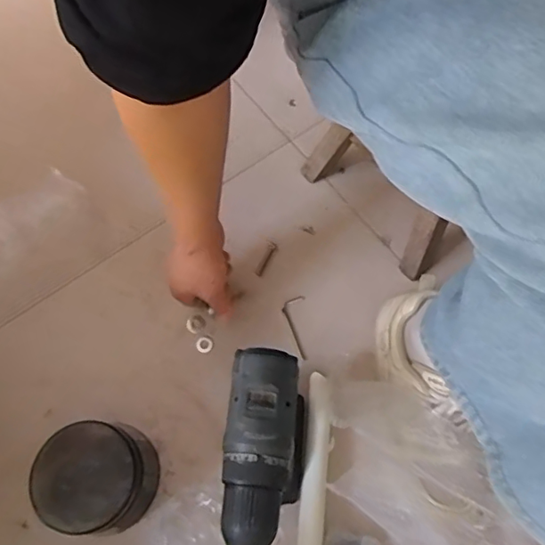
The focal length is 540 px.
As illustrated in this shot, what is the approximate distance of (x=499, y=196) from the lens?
0.831ft

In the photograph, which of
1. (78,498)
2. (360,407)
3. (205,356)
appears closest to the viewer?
(78,498)

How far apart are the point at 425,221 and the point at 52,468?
453 mm

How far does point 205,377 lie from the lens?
24.70 inches

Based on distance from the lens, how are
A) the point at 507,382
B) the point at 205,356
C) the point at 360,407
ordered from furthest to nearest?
the point at 205,356
the point at 360,407
the point at 507,382

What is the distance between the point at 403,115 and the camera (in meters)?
0.288

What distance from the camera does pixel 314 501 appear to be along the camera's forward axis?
0.553 meters

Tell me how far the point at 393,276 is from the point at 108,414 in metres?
0.372

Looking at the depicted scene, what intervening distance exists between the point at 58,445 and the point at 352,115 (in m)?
0.405

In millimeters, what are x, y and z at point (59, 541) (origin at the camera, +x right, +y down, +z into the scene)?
(-219, 276, 554)

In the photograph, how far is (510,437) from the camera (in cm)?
39.8

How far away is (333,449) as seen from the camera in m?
0.584

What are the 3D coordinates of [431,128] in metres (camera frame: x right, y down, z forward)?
(0.080, -0.072, 0.270)

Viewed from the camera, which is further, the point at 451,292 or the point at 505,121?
the point at 451,292

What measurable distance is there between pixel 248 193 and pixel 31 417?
1.227 feet

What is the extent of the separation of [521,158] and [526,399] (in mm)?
134

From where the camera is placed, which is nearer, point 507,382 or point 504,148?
point 504,148

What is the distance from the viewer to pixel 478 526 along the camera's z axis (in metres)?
0.479

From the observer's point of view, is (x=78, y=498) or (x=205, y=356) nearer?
(x=78, y=498)

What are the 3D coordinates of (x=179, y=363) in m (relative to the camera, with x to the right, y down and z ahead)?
(-0.110, 0.108, 0.636)

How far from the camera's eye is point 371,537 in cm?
51.1

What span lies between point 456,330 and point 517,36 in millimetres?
172

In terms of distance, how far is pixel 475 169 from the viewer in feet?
0.867
